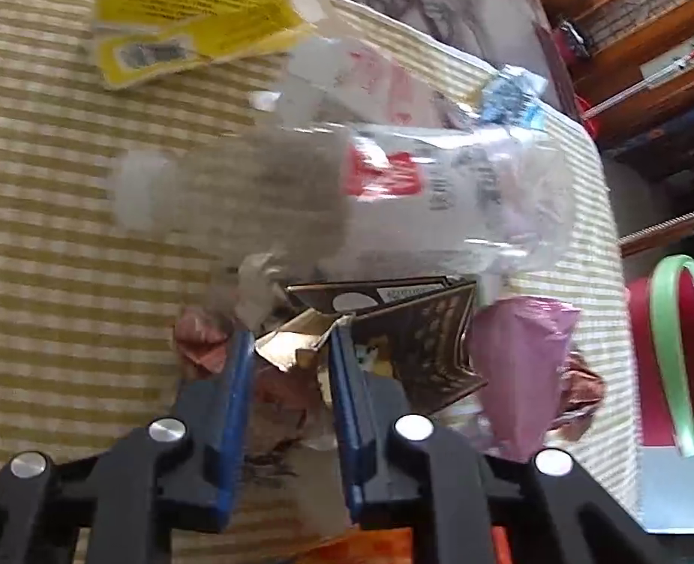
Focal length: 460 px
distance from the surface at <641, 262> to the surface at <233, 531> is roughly 111.0 inches
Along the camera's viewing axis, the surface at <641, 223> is 97.2 inches out.
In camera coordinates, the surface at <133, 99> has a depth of 7.1 inches.
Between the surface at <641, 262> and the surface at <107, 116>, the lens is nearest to the surface at <107, 116>.
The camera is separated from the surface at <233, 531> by 6.9 inches.
